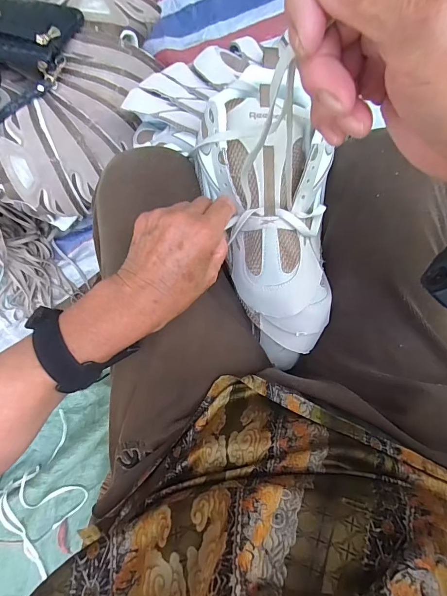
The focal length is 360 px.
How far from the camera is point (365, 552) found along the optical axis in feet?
0.675

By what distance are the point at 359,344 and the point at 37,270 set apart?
2.366ft

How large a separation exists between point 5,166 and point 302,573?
22.54 inches

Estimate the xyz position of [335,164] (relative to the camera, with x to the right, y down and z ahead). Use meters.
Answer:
(0.112, -0.134, 0.359)

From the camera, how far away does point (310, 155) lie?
1.098ft

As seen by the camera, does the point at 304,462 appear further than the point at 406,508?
Yes

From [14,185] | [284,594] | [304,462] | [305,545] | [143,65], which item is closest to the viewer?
[284,594]

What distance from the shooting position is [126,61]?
0.556m

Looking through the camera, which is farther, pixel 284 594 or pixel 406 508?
pixel 406 508

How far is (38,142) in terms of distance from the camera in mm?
499

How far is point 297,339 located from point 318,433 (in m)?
0.102

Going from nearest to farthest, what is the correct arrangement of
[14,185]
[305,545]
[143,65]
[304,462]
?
[305,545] → [304,462] → [14,185] → [143,65]

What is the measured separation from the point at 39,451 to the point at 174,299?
0.674 meters

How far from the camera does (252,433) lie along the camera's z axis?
0.996ft

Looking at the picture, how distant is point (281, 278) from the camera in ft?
1.071

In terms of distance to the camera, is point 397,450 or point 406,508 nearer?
point 406,508

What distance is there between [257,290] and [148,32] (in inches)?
22.40

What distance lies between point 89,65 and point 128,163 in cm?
30.0

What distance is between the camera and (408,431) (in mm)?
307

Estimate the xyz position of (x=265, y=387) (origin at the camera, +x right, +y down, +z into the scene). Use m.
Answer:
(0.039, 0.083, 0.337)

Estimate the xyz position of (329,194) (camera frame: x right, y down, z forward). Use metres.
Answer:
(0.108, -0.106, 0.366)

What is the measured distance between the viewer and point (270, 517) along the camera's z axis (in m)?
0.227

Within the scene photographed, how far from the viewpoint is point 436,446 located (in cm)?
30.4
